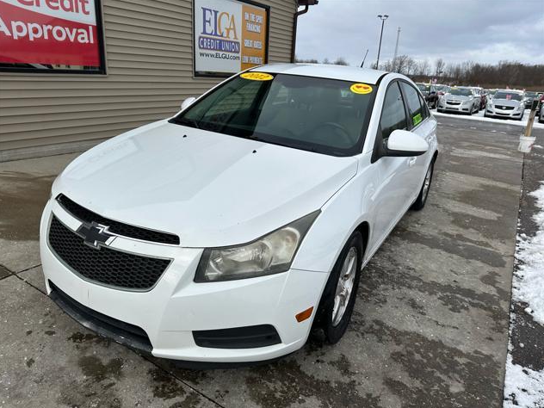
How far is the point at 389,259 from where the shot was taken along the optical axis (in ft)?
12.6

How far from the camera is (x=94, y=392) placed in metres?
2.05

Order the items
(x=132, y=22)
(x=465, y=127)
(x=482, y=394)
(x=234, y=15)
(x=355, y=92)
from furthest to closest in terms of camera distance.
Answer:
(x=465, y=127), (x=234, y=15), (x=132, y=22), (x=355, y=92), (x=482, y=394)

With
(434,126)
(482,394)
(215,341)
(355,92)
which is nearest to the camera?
(215,341)

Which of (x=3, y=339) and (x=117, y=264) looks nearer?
(x=117, y=264)

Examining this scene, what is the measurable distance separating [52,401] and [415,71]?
87.2 metres

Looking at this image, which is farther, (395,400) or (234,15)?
(234,15)

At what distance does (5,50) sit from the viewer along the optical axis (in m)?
5.30

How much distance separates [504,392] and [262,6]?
9.35 m

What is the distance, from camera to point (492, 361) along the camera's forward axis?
8.39ft

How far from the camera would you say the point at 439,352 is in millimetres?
2594

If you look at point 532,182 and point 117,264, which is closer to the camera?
point 117,264

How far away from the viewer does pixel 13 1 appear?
5236 mm

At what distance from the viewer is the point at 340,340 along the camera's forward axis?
8.61 feet

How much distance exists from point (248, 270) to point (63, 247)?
3.33 feet

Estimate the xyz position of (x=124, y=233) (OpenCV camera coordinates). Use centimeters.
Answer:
(-69, 14, 189)

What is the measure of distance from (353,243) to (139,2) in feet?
20.8

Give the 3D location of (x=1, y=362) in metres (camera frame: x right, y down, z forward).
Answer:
(-1.47, 0.86, 2.19)

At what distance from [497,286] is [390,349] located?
5.13ft

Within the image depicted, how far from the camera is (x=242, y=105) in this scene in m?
3.34

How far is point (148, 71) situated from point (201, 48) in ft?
4.83

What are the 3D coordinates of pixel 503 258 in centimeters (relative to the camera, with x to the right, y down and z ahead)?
(236, 56, 412)

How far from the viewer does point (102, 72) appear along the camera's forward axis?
6.59 meters
